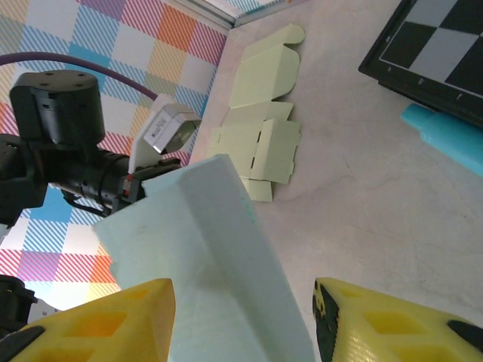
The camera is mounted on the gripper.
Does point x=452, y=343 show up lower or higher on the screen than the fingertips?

lower

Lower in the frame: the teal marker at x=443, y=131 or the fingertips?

the fingertips

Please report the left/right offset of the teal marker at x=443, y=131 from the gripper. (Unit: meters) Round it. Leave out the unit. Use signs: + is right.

0.18

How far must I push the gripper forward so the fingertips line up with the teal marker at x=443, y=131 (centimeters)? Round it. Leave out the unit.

18

